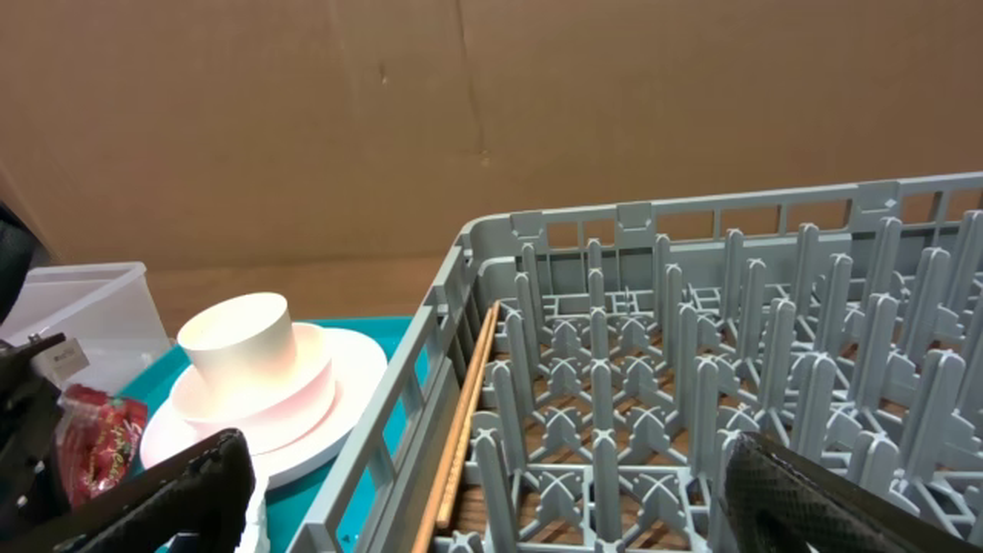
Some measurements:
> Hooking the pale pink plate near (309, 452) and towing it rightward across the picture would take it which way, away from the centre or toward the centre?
toward the centre
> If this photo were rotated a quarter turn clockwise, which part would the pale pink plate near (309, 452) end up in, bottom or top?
top
